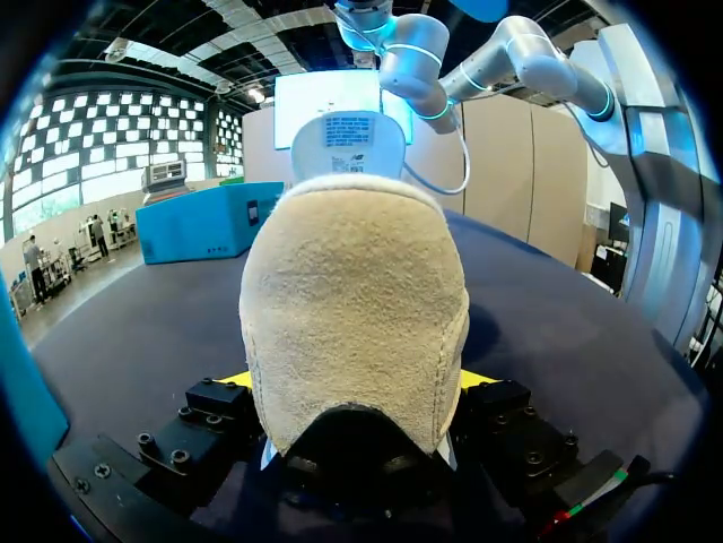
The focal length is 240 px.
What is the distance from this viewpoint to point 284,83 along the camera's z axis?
1317mm

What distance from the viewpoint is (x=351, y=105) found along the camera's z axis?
4.784ft

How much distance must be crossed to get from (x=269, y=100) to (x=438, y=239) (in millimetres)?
6382

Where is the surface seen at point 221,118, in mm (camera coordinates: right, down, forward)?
(-3664, -4223, 4523)

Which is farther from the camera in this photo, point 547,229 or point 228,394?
point 547,229

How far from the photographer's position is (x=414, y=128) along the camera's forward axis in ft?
5.987

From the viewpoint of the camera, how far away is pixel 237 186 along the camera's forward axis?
1.323ft

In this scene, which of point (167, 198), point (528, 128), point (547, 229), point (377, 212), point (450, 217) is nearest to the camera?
point (377, 212)

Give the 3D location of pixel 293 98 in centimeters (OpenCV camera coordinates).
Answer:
(-50.4, -134.9, 139.2)

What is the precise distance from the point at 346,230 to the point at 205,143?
6.883 metres

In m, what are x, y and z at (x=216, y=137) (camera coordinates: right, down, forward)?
(-3.730, -3.630, 4.606)

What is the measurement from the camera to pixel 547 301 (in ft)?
0.732

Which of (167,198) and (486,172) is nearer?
(486,172)

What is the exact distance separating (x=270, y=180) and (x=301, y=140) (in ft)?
8.125

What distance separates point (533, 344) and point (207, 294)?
1.221 feet

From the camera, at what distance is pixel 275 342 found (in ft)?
0.197

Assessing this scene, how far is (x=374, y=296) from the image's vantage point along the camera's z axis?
0.059 metres

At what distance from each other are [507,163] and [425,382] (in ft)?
8.329

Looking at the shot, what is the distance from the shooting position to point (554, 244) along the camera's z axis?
2.042 metres

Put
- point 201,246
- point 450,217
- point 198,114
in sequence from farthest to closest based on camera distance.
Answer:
point 198,114 > point 450,217 > point 201,246

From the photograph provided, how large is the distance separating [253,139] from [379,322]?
2.798 metres

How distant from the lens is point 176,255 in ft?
1.346

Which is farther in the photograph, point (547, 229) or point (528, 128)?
point (547, 229)
